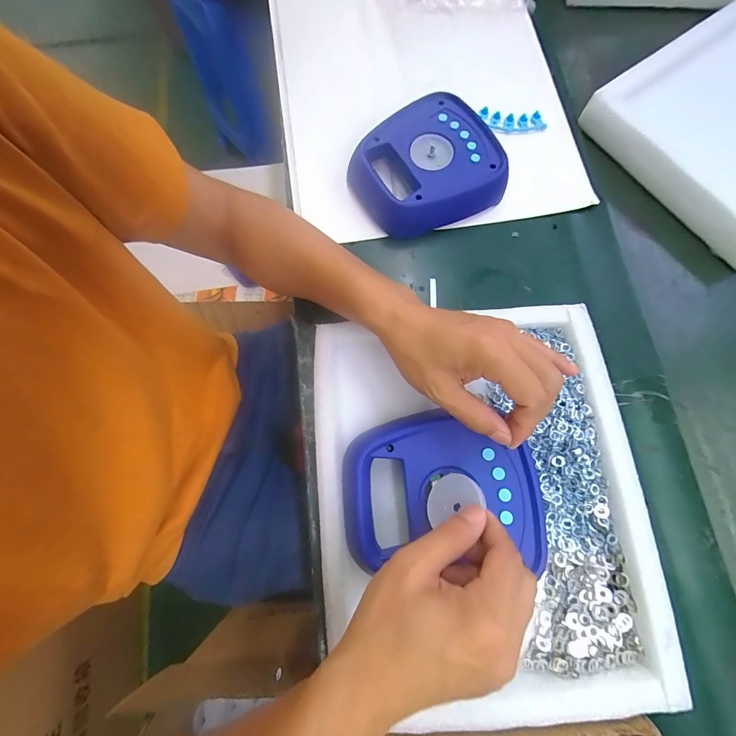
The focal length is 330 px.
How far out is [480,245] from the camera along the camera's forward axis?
42.3 cm

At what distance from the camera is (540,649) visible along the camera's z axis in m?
0.296

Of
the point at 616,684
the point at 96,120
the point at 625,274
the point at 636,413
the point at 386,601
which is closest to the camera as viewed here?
the point at 386,601

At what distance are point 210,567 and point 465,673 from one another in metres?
0.357

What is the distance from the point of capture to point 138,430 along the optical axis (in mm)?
328

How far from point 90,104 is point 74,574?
383 millimetres

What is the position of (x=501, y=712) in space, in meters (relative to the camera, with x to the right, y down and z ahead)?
(0.108, 0.281, 0.270)

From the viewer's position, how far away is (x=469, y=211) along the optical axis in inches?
16.13

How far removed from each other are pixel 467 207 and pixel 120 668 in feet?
4.298

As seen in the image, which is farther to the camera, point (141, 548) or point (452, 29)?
point (452, 29)

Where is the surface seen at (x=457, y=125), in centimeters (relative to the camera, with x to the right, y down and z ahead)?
(11.2, -30.3, 41.4)

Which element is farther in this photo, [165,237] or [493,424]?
[165,237]

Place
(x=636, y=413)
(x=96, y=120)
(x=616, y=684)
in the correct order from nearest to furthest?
(x=96, y=120) → (x=616, y=684) → (x=636, y=413)

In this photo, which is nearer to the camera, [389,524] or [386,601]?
[386,601]

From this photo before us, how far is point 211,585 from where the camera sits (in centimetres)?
42.9

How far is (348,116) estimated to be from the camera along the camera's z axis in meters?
0.755

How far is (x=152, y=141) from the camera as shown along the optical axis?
282 mm

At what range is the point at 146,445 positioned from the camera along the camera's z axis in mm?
339

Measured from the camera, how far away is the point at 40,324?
0.223m

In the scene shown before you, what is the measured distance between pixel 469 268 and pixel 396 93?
0.449m

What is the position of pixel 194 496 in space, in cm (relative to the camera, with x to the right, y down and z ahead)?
(-22.3, 16.5, 42.7)

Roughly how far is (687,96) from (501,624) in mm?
814

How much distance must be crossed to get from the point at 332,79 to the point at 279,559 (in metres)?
0.894
